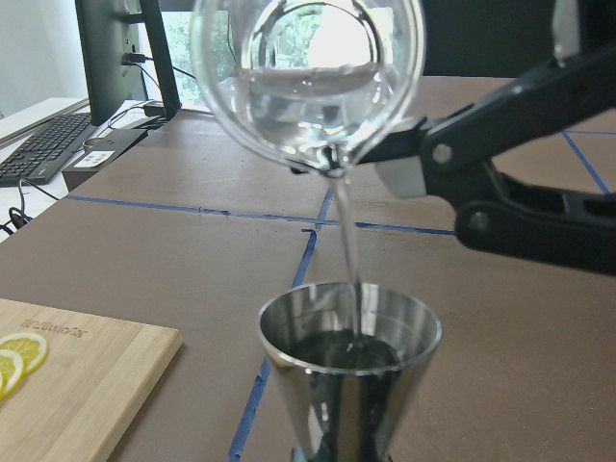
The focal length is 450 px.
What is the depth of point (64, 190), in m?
0.927
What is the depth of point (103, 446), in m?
0.323
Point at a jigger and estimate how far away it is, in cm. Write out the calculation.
Location: (345, 411)
Endpoints: (273, 372), (423, 372)
Size in the image = 423 - 273 = 150 px
True size ≈ 3.6 cm
Depth = focal length * true size / size in the image = 450 * 3.6 / 150 = 10.8 cm
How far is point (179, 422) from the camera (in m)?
0.356
